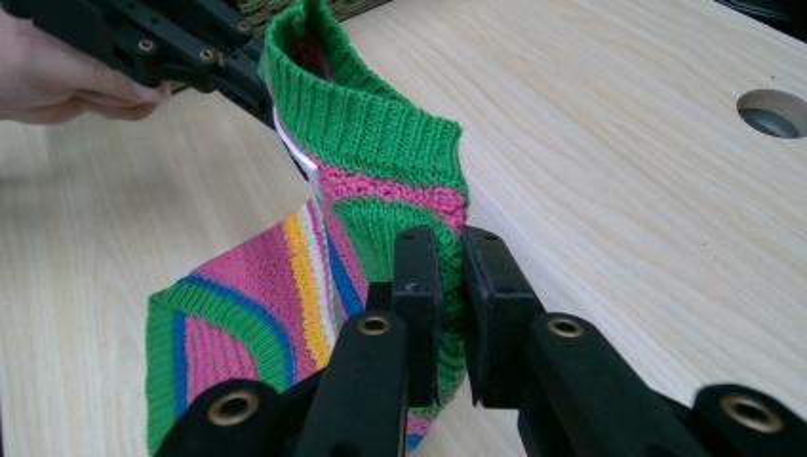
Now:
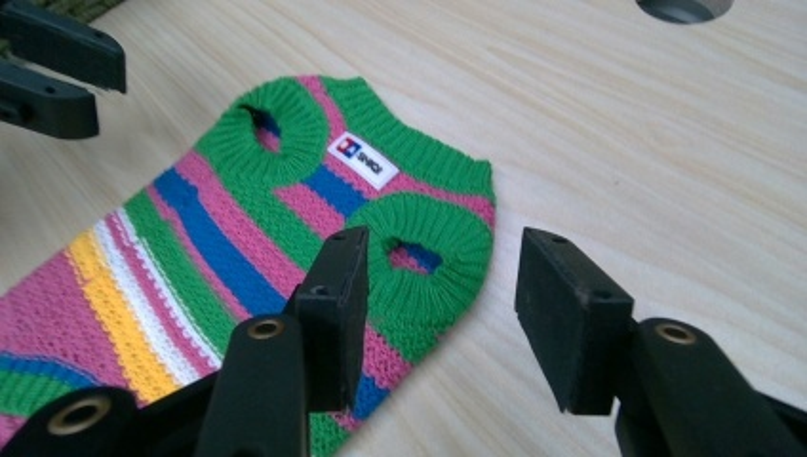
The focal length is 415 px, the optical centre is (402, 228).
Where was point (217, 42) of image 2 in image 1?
[398, 74]
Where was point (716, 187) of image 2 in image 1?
[784, 263]
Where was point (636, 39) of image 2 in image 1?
[734, 140]
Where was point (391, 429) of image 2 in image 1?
hidden
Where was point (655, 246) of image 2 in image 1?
[729, 295]
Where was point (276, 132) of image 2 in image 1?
hidden
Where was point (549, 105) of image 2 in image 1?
[657, 176]
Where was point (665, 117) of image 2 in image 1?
[749, 203]
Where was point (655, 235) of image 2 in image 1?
[730, 287]
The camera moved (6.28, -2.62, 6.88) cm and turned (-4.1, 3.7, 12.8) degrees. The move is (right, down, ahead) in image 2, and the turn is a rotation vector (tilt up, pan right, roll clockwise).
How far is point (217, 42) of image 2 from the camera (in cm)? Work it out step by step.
In image 1: (398, 74)
Lens distortion: small
Without the rotation = (398, 74) rotated by (4.1, -3.7, -12.8) degrees = (332, 46)
Parallax in x = 332 − 217 = 115 px
Pixels from centre = 332 − 402 = -70 px
Depth = (focal length × move right − pixels from centre × move ahead) ÷ parallax = (415 × 6.28 − (-70) × 6.88) ÷ 115 = (2606.2 − (-481.6)) ÷ 115 = 3087.8 ÷ 115 = 26.9 cm
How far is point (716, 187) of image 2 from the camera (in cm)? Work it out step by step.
In image 1: (784, 263)
Lens distortion: small
Without the rotation = (784, 263) rotated by (4.1, -3.7, -12.8) degrees = (734, 154)
Parallax in y = 154 − 187 = -33 px
Pixels from centre = 154 − 228 = -74 px
Depth = (focal length × move down − pixels from centre × move ahead) ÷ parallax = (415 × (-2.62) − (-74) × 6.88) ÷ (-33) = (-1087.3 − (-509.12)) ÷ (-33) = -578.18 ÷ (-33) = 17.5 cm
